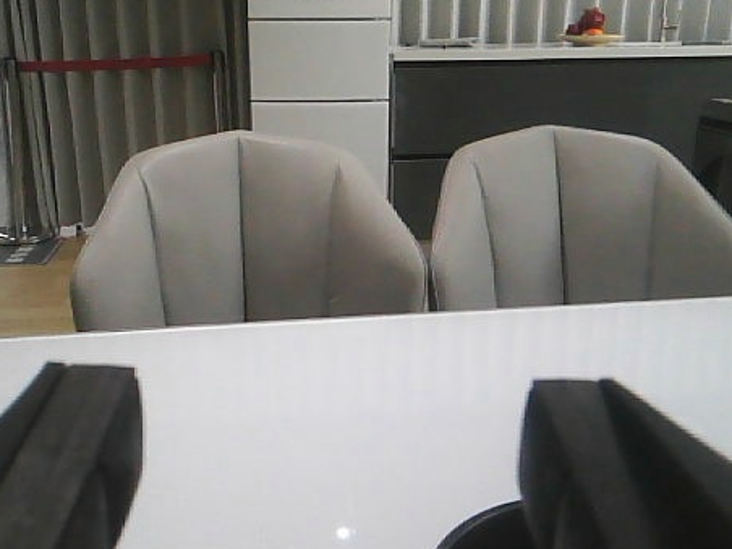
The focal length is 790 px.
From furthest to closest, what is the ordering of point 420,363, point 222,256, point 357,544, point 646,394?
point 222,256 > point 420,363 > point 646,394 > point 357,544

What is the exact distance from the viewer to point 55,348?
81.4cm

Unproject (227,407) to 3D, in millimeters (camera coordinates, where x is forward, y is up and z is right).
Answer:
(711, -118, -124)

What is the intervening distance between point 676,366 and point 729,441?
142 millimetres

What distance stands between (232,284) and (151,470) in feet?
1.901

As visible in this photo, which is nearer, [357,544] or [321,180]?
[357,544]

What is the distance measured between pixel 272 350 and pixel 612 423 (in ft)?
2.435

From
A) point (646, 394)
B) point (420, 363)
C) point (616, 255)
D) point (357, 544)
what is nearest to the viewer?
point (357, 544)

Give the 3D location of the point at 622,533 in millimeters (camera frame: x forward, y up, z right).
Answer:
(85, -27, 26)

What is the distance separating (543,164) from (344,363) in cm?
61.4

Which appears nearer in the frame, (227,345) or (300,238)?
(227,345)

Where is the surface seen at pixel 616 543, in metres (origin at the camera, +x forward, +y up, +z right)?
(0.083, -0.027, 0.025)

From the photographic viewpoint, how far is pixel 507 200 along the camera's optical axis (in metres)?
1.231

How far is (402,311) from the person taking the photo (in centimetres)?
112.3

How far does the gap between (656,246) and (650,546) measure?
1.224 m

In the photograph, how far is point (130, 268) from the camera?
41.93 inches

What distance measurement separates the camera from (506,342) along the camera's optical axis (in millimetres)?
854

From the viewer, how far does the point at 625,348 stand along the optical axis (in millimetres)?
844

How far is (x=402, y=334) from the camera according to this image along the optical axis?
87.5 centimetres

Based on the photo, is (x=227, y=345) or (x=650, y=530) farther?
(x=227, y=345)

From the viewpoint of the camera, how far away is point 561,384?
0.109 metres

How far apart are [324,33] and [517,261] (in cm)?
217.7

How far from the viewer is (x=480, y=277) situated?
3.895 feet
